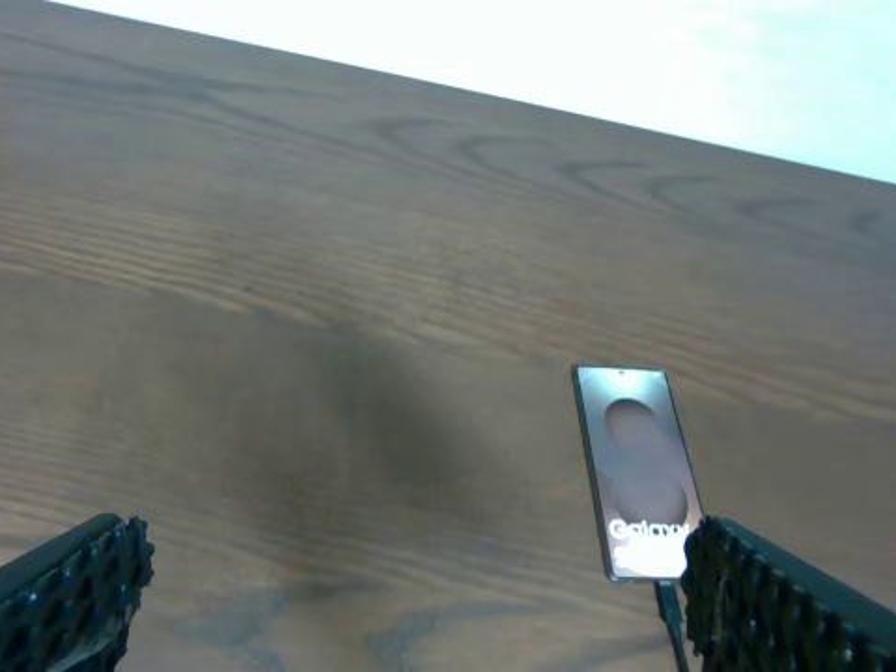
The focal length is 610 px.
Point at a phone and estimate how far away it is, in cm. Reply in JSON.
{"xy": [639, 460], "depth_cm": 44.7}
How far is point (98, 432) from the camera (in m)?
0.394
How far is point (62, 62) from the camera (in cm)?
59.4
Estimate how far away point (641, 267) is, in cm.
56.1
